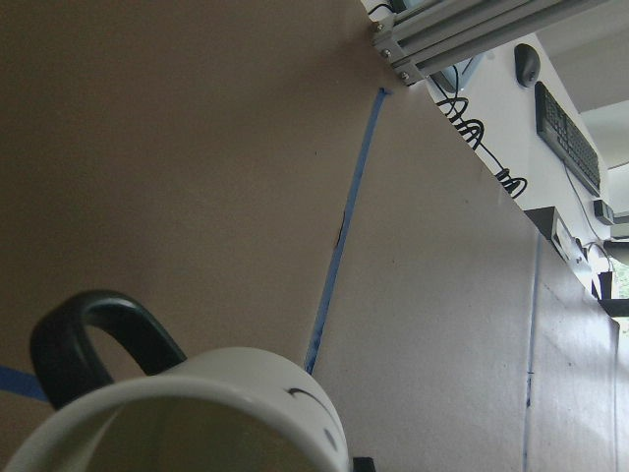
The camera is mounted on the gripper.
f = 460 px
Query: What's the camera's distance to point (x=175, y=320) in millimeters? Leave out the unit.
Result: 284
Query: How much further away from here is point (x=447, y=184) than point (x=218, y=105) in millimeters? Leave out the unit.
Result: 295
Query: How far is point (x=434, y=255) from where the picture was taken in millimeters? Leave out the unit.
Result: 573
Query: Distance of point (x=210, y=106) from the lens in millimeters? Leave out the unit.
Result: 323
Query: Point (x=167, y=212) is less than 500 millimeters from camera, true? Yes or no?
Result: Yes
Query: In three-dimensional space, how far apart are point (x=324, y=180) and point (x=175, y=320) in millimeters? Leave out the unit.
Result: 192
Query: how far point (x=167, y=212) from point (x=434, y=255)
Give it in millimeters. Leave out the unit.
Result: 377
